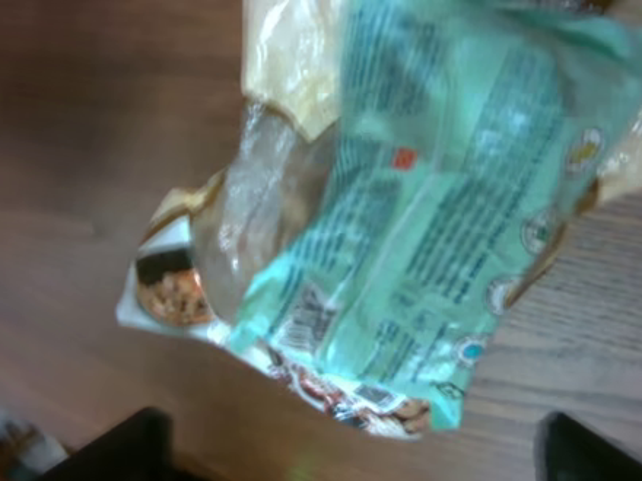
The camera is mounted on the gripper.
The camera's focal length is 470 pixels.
* **end effector lateral offset to the green packet at pixel [492, 99]:** 27 mm to the right.
* **range to the green packet at pixel [492, 99]:** 103 mm.
* **hand-cam up/down offset from the gripper axis to the green packet at pixel [492, 99]:** 60 mm up.
